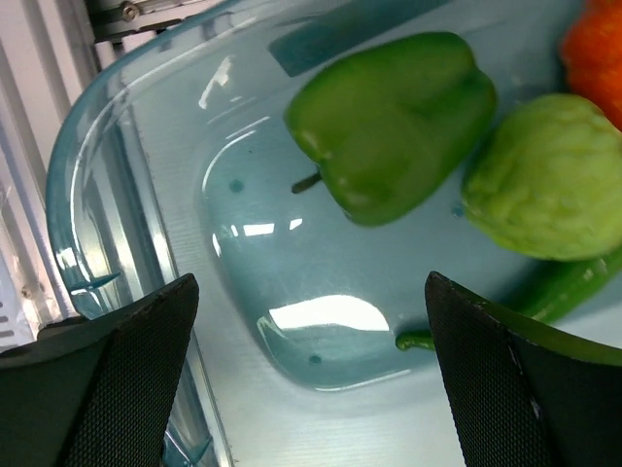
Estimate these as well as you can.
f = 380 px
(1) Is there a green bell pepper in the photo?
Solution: Yes, a green bell pepper is visible.
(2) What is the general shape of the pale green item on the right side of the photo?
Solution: Roughly round
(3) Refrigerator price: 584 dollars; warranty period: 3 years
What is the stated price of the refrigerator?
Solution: 584 dollars
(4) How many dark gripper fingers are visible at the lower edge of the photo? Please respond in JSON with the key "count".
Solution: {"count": 2}
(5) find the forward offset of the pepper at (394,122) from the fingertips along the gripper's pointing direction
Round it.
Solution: Around 5 cm
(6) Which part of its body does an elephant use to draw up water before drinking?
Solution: Its trunk
